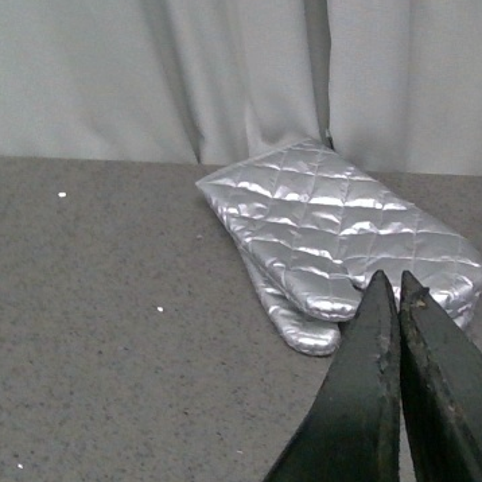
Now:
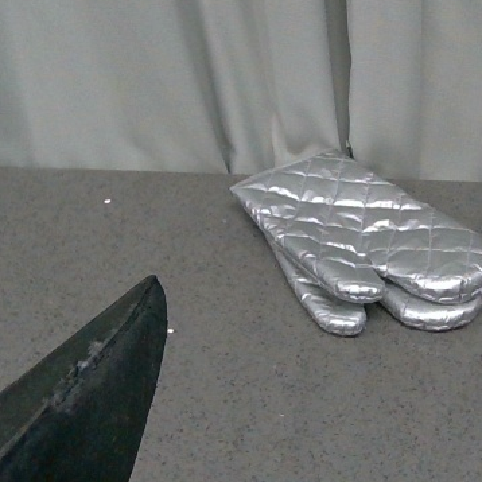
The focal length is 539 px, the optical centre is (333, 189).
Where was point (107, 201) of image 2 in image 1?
[61, 194]
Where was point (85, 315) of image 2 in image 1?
[25, 329]
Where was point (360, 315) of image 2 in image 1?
[332, 333]
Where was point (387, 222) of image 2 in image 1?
[367, 224]
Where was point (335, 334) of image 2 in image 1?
[305, 354]
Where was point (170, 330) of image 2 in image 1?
[120, 348]
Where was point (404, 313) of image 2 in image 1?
hidden
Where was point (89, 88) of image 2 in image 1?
[40, 68]
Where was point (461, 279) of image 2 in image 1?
[446, 294]
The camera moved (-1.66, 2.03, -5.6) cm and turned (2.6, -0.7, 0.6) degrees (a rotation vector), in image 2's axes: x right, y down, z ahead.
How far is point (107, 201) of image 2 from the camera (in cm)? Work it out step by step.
Same point in image 1: (61, 194)
Lens distortion: small
Without the rotation = (61, 194) rotated by (-2.6, 0.7, -0.6) degrees = (69, 221)
Disparity in x = 69 - 107 = -38 px
Pixels from centre = 69 - 333 = -264 px
Depth = (focal length × move right - pixels from centre × move ahead) / disparity = (539 × (-1.66) - (-264) × (-5.6)) / (-38) = (-894.74 - 1478.4) / (-38) = -2373.14 / (-38) = 62.5 cm
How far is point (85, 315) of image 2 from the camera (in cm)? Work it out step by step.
Same point in image 1: (25, 329)
Lens distortion: small
Without the rotation = (25, 329) rotated by (-2.6, 0.7, -0.6) degrees = (31, 358)
Disparity in x = 31 - 85 = -54 px
Pixels from centre = 31 - 333 = -302 px
Depth = (focal length × move right - pixels from centre × move ahead) / disparity = (539 × (-1.66) - (-302) × (-5.6)) / (-54) = (-894.74 - 1691.2) / (-54) = -2585.94 / (-54) = 47.9 cm
